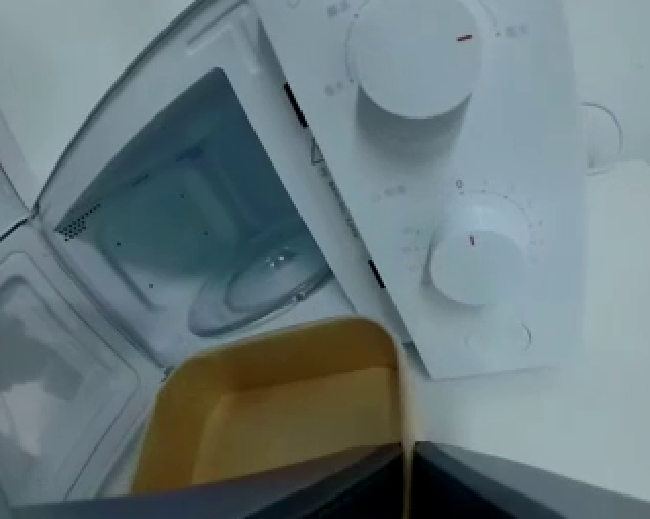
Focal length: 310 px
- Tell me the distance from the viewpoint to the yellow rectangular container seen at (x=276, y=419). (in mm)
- Depth: 158 mm.
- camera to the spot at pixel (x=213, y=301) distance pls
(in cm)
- The spot at pixel (x=213, y=301) sits about 37.8 cm away.
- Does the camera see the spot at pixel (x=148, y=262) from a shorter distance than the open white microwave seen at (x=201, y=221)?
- yes
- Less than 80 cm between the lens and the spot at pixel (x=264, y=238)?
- yes
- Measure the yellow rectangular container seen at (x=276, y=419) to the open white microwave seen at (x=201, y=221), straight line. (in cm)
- The distance is about 39.3 cm.
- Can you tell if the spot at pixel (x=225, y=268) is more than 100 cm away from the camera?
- no
